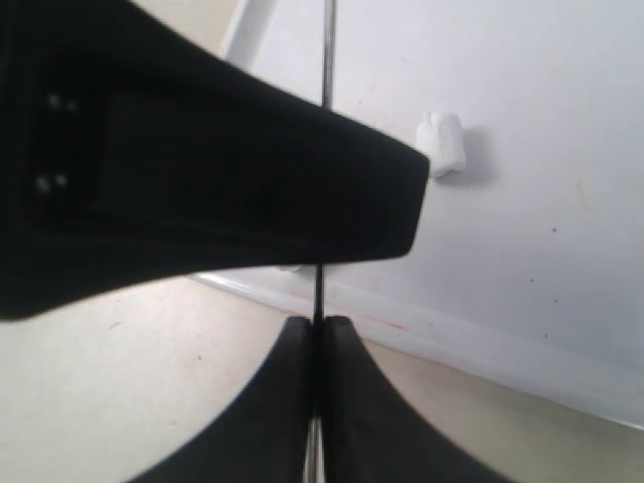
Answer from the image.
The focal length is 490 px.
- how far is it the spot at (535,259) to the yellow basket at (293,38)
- not found
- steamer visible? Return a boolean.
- false
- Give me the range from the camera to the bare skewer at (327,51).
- 25.6cm
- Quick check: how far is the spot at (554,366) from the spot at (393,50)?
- 15.8cm
